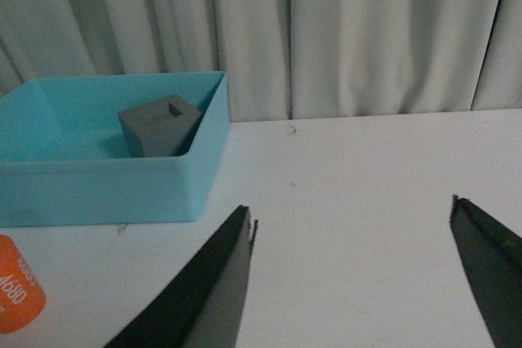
1. Looking at this wrist-camera photo, should the end effector go up or down to be pointed right at the cylinder at (x=16, y=292)?
A) down
B) up
A)
2. How should I move, left or right, to get my gripper in line with the cylinder at (x=16, y=292)?
A) left
B) right
A)
3. Determine the axial distance between the fingertips and the cylinder at (x=16, y=292).
A) 22.7 centimetres
B) 13.8 centimetres
B)
